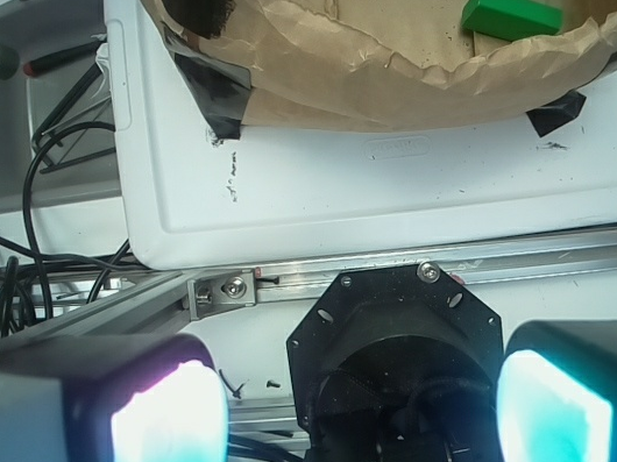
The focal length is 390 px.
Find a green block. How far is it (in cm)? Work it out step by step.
Position in the image: (501, 14)
Endpoints: (465, 5), (559, 30)
Span in pixels = sqrt((559 - 465)**2 + (30 - 5)**2) = 97 px
True span ~ 6.6 cm
Distance = focal length * true span / span in pixels = 390 * 6.6 / 97 = 26.5 cm
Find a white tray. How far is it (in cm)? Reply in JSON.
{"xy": [278, 193], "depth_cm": 29.8}
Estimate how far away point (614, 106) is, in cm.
27.9
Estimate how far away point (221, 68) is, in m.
0.197
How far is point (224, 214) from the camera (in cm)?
30.1
